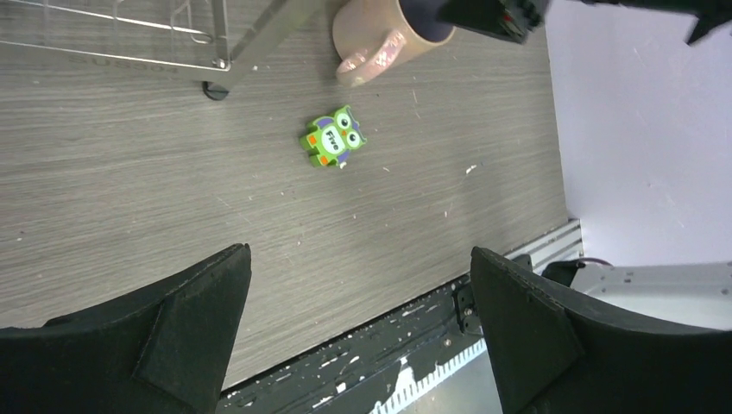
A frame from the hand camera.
<question>Measure the gap from the fingertips to the yellow mug.</question>
<answer>0.282m</answer>
<question>How should I move, left or right, to get my gripper in line with the green owl toy?</question>
<answer>left</answer>
<question>Tell me the distance from the viewpoint to the green owl toy.</question>
<answer>0.410m</answer>
